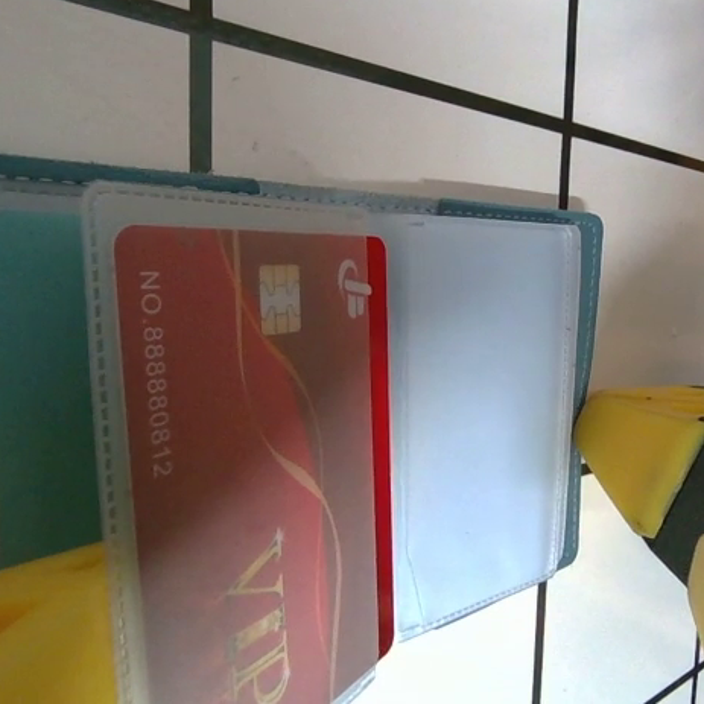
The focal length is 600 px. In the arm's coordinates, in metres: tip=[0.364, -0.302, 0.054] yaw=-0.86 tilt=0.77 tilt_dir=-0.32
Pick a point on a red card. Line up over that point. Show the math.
Red card: pixel (248, 476)
Going straight down, the gripper lands at: (359, 519)
Gap right in the image ≈ -0.022 m
Gap up in the image ≈ 0.013 m
Image right, in the arm's axes = (cos(yaw), sin(yaw)) = (cos(-0.86), sin(-0.86)) = (0.652, -0.758)
Image up, in the arm's axes = (-sin(yaw), cos(yaw)) = (0.758, 0.652)
Move = gap right × image right + gap up × image up = -0.022 × (0.652, -0.758) + 0.013 × (0.758, 0.652) = (-0.004, 0.025) m
New position = tip + move = (0.364, -0.302) + (-0.004, 0.025) = (0.360, -0.277) m
Distance to move = √((-0.004)² + 0.025²) = 0.025 m
Lined up before moving (within 0.02 m)? 0.025 ≥ 0.02, so no
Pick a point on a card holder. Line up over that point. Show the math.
Card holder: pixel (590, 355)
Going straight down, the gripper lands at: (359, 519)
Gap right in the image ≈ 0.091 m
Gap up in the image ≈ 0.022 m
Image right, in the arm's axes = (cos(yaw), sin(yaw)) = (cos(-0.86), sin(-0.86)) = (0.652, -0.758)
Image up, in the arm's axes = (-sin(yaw), cos(yaw)) = (0.758, 0.652)
Move = gap right × image right + gap up × image up = 0.091 × (0.652, -0.758) + 0.022 × (0.758, 0.652) = (0.076, -0.055) m
New position = tip + move = (0.364, -0.302) + (0.076, -0.055) = (0.440, -0.357) m
Distance to move = √(0.076² + (-0.055)²) = 0.094 m
Lined up before moving (within 0.02 m)? 0.094 ≥ 0.02, so no
